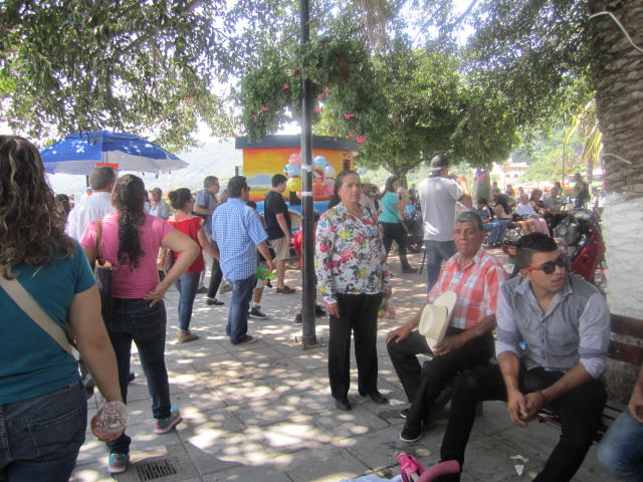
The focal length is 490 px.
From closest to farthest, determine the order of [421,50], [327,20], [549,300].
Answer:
[549,300]
[327,20]
[421,50]

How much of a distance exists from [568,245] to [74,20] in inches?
218

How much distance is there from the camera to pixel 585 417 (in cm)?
259

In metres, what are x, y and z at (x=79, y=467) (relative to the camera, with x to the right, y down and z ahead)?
(-1.57, 1.47, 3.19)

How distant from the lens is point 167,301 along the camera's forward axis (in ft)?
26.1

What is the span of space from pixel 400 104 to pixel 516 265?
1047 centimetres

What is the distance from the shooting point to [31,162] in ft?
5.57

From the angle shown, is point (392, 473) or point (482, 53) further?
point (482, 53)

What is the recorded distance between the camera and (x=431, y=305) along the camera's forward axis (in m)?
3.49

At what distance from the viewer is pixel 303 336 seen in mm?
5406

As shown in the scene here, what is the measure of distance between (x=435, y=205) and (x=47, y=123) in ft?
16.4

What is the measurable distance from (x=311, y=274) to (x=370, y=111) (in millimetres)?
1762

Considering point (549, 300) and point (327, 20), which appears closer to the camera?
point (549, 300)

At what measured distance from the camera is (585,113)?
1977 cm

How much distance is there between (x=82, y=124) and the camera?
5.83 meters

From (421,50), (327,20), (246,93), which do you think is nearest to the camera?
(246,93)

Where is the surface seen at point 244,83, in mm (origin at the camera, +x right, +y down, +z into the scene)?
(-777, -1590, 4973)

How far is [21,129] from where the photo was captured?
271 inches

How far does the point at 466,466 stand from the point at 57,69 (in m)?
5.85

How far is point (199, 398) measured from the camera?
4.22 m

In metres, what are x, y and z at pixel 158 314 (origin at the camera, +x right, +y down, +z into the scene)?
(-1.11, 0.50, 3.33)

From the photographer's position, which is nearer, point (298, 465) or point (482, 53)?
point (298, 465)

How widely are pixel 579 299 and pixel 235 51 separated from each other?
241 inches
